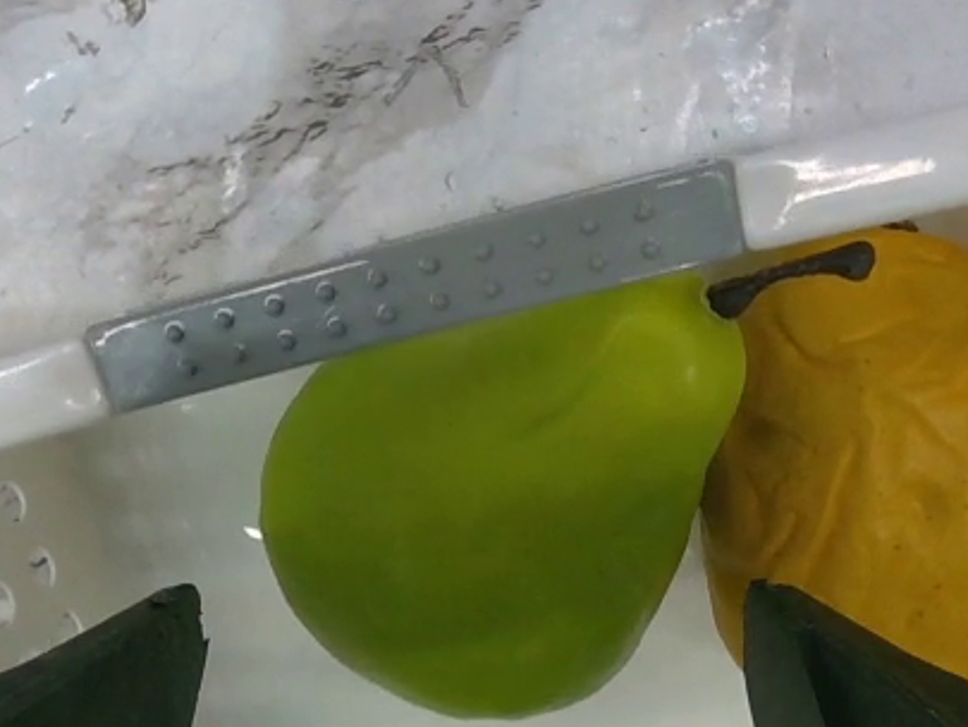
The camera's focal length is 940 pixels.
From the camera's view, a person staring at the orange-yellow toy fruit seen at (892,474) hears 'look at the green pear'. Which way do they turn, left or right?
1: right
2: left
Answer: 2: left
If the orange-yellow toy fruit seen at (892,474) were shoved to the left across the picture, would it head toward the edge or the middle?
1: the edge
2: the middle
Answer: 2: the middle
